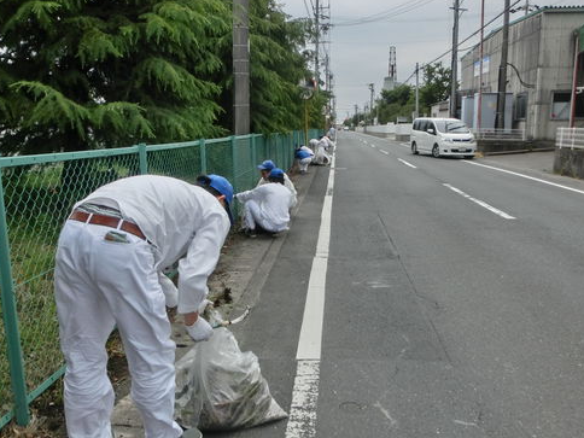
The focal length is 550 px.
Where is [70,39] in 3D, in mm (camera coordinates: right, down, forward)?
(-2653, -2152, 6525)

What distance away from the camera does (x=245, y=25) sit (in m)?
9.08

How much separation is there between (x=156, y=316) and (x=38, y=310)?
6.33 ft

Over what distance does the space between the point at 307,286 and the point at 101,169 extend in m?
2.38

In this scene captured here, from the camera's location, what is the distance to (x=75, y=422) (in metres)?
2.49

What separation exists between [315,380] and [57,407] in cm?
156

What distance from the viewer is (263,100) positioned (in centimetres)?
1173

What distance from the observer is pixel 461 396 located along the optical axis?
10.9ft

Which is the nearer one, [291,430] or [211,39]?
[291,430]

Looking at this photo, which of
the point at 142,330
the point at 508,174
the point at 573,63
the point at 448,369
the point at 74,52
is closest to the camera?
the point at 142,330

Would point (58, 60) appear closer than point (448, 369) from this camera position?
No

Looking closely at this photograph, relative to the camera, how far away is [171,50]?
7164 millimetres

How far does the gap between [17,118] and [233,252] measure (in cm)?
306

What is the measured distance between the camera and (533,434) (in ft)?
9.52

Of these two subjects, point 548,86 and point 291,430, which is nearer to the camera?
point 291,430

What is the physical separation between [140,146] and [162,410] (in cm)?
251

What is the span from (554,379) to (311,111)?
801 inches

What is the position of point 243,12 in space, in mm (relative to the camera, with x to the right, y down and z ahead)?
(-791, -3318, 8877)

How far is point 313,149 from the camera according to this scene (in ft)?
73.8

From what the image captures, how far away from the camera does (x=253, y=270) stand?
20.6 ft

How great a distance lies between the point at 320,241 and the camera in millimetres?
7834

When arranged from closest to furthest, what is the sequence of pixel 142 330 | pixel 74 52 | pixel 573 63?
pixel 142 330
pixel 74 52
pixel 573 63

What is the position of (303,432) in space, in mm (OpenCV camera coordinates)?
(59, 1134, 2915)
